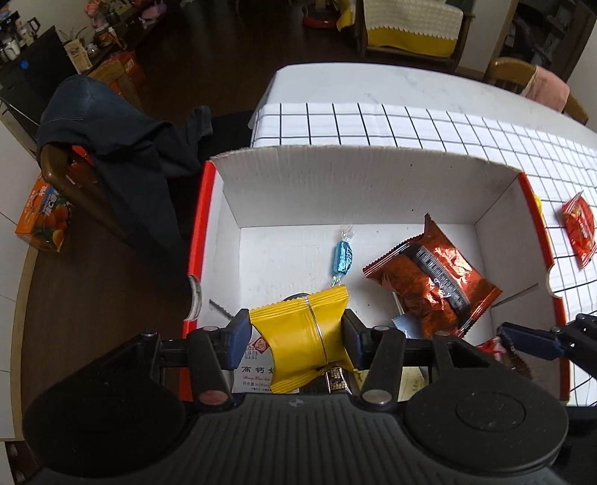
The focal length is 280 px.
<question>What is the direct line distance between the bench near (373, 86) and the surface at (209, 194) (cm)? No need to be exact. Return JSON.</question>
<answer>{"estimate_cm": 35}</answer>
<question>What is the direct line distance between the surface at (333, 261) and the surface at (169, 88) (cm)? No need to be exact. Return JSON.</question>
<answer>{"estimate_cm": 190}</answer>
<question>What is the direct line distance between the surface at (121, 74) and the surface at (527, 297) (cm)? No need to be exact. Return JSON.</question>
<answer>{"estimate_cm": 93}</answer>
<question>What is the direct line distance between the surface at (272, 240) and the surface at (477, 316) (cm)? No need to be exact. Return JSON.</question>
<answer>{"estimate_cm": 21}</answer>
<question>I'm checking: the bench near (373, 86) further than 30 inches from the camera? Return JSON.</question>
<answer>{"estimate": false}</answer>
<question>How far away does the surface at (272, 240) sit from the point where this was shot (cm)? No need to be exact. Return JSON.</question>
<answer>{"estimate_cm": 28}</answer>
